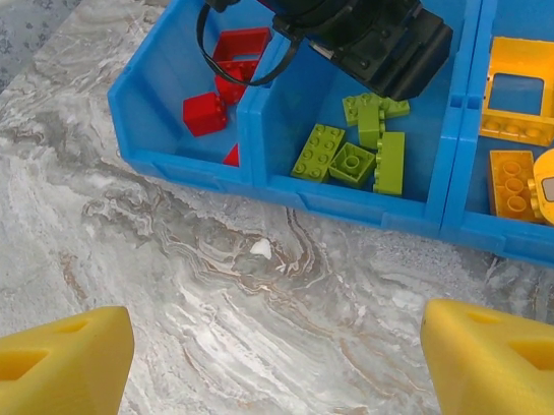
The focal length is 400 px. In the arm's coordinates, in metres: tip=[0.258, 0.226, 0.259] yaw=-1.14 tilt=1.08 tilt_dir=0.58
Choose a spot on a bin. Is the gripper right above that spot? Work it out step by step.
Bin: pixel (351, 206)
Where the gripper would land: (366, 407)
Offset right in the image ≈ 0.013 m (as if seen from straight overhead; perspective puts the point's pixel left of the landing spot)
Offset up in the image ≈ 0.134 m
Image right, in the arm's axes = (cos(yaw), sin(yaw)) = (cos(-1.14), sin(-1.14)) = (0.418, -0.909)
Image up, in the arm's axes = (-sin(yaw), cos(yaw)) = (0.909, 0.418)
Move = offset right * image right + offset up * image up = 0.013 * (0.418, -0.909) + 0.134 * (0.909, 0.418) = (0.127, 0.044) m
New position = tip + move = (0.258, 0.226) + (0.127, 0.044) = (0.385, 0.270) m
Length of the move = sqrt(0.127^2 + 0.044^2) = 0.134 m
Lined up (within 0.02 m)? 0.134 >= 0.02, so no
